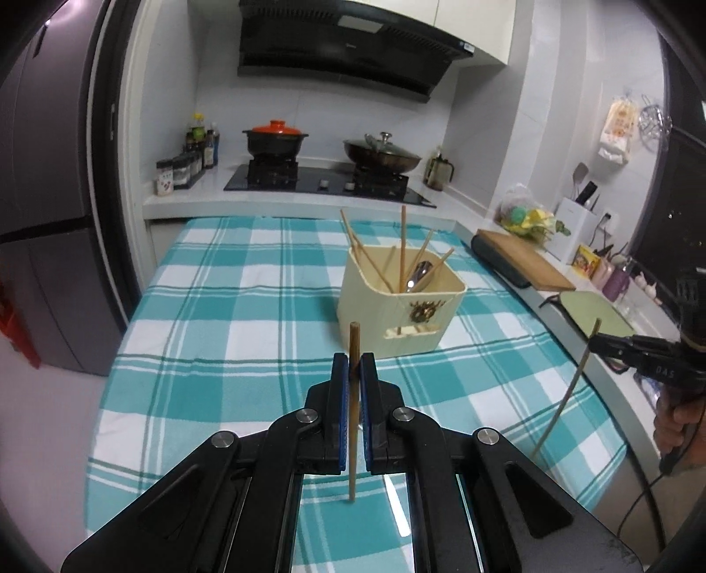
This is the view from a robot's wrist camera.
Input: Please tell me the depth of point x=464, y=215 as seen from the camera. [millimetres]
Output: Around 974 mm.
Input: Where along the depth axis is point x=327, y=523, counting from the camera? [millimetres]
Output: I'd say 197 mm.
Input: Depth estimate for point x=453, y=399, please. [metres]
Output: It's 0.355 m away.
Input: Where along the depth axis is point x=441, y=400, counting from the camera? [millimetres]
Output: Approximately 350 mm.
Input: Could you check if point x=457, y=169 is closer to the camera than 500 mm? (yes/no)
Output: No
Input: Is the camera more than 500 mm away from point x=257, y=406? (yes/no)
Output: No
